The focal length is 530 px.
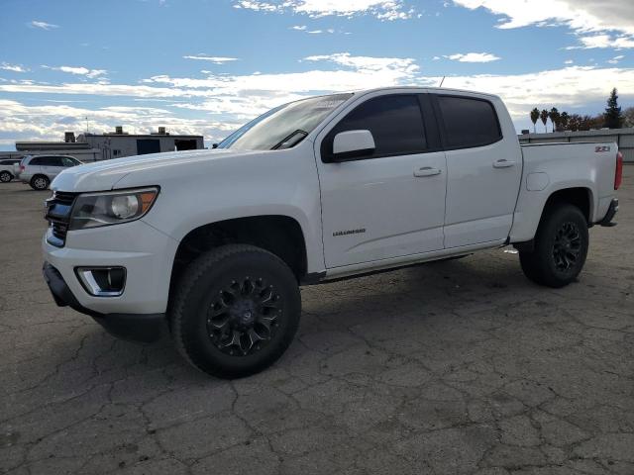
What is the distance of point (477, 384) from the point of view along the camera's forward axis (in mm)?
3256

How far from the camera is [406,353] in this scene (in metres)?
3.79

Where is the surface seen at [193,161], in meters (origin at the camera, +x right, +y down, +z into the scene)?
(-0.76, -0.47, 3.30)

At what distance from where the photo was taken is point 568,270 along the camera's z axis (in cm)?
526

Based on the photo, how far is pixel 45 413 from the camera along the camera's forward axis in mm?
3059

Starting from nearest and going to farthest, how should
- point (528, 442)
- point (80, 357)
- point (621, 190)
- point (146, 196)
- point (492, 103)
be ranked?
point (528, 442) < point (146, 196) < point (80, 357) < point (492, 103) < point (621, 190)

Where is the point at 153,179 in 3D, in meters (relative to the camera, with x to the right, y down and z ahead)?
(-0.95, -0.34, 3.11)

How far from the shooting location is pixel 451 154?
4348 mm

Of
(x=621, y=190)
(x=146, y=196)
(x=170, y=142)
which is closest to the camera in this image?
(x=146, y=196)

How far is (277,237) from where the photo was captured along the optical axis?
12.4ft

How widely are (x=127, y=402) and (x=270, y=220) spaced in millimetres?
1435

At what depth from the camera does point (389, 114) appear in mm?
4160

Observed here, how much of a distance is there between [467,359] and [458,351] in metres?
0.15

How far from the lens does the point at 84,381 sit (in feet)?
11.4

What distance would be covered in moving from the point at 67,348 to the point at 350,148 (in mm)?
2603

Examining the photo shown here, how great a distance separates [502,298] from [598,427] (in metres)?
2.40

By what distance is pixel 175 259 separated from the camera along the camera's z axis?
3.46 m

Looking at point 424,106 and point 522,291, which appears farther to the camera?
point 522,291

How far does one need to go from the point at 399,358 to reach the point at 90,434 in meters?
1.99

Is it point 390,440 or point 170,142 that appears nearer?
point 390,440

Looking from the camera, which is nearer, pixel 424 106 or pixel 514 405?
pixel 514 405

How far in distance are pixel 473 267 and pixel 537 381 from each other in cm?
319

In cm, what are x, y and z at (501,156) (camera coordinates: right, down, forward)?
(162, -71, 467)
